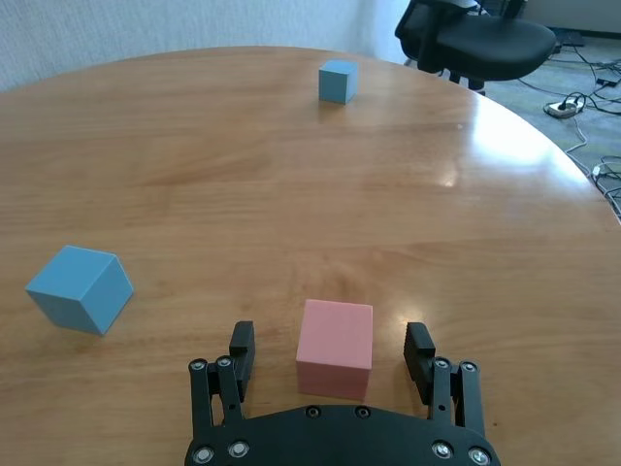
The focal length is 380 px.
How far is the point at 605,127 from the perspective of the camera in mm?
1834

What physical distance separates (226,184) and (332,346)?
0.559 feet

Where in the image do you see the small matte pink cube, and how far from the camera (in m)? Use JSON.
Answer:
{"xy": [336, 347], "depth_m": 0.153}

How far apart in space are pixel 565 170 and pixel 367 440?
0.29 metres

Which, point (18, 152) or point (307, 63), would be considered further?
point (307, 63)

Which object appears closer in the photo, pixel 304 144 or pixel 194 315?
pixel 194 315

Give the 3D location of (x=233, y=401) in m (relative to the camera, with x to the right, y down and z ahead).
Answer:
(-0.025, 0.056, 0.129)

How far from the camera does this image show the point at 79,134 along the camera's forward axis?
346 mm

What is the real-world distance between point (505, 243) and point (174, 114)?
12.26 inches

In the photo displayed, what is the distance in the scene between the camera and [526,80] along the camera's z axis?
2.25m

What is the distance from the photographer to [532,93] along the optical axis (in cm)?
212.2

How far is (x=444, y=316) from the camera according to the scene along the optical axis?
0.20 metres

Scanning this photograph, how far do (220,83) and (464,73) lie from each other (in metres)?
1.33

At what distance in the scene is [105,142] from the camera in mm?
335

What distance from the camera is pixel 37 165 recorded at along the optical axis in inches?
12.18

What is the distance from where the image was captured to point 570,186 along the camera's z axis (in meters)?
0.28

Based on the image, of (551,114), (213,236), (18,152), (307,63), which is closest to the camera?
(213,236)

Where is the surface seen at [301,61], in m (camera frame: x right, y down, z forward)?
(-0.006, -0.215, 0.465)
